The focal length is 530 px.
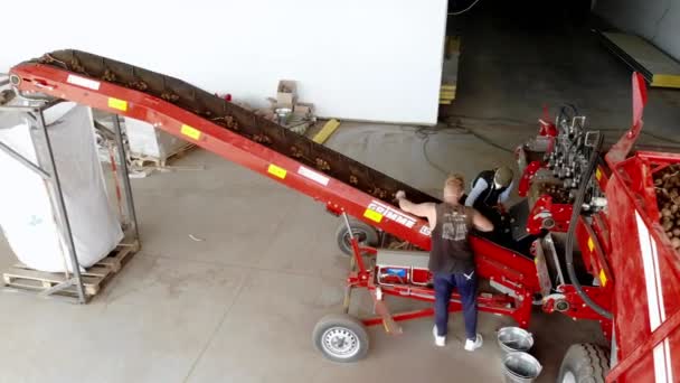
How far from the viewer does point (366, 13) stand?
7945mm

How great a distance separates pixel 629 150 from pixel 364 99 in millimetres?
5696

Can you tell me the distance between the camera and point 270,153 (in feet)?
12.4

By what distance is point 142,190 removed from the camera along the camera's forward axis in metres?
6.39

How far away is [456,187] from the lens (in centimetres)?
374

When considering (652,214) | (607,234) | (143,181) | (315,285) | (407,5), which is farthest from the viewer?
(407,5)

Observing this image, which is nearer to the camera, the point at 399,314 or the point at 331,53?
the point at 399,314

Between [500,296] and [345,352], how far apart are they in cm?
132

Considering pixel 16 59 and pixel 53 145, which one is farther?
pixel 16 59

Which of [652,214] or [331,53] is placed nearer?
[652,214]

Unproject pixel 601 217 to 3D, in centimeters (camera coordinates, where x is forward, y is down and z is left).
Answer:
(343, 17, -170)

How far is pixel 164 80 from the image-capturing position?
4.10m

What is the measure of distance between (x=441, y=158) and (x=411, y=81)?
5.17 feet

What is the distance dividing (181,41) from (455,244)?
6.49m

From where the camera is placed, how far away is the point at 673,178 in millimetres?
2912

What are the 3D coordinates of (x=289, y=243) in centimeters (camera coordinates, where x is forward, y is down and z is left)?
(542, 53, 52)

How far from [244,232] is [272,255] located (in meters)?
0.55

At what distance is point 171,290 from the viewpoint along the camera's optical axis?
470 cm

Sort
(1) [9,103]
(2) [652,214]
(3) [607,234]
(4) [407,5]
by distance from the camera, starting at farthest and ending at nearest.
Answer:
(4) [407,5] > (1) [9,103] > (3) [607,234] > (2) [652,214]

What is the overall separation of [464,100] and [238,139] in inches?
268

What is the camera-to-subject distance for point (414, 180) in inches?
267

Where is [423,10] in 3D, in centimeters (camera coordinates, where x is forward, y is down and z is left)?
(778, -266, -123)

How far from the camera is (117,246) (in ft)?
16.8
